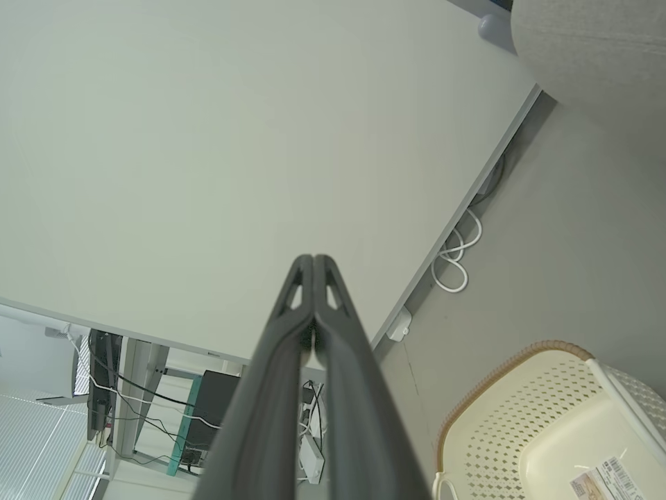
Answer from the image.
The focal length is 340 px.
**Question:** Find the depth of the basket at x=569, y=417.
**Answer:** 486 millimetres

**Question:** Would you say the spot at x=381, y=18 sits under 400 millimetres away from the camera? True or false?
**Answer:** False

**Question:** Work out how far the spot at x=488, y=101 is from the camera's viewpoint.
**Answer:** 673 millimetres

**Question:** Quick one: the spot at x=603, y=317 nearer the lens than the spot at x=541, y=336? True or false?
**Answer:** True

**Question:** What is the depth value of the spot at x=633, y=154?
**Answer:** 527 millimetres

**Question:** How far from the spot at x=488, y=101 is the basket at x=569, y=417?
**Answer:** 562 millimetres

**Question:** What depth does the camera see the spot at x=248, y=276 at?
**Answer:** 831 millimetres

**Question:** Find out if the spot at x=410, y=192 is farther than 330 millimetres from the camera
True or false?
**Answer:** True

